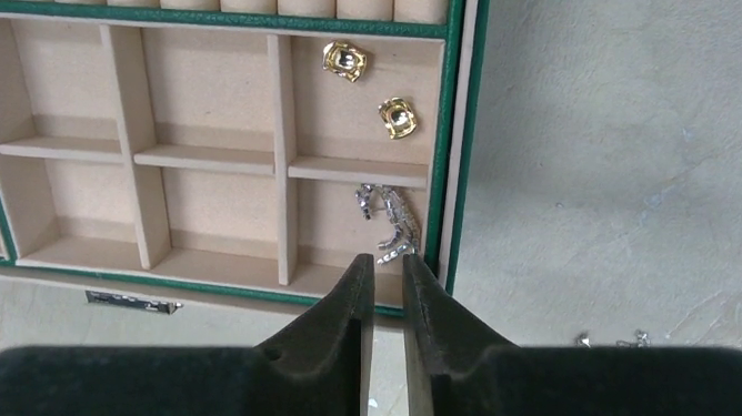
Lateral offset, tool tip to the green jewelry box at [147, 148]?
A: 7.9 centimetres to the left
B: 7.9 centimetres to the right
A
By how much should the gripper move forward to bring its tips level with the green jewelry box?
A: 6.5 centimetres
B: 3.3 centimetres
C: 1.7 centimetres
D: 0.8 centimetres
B
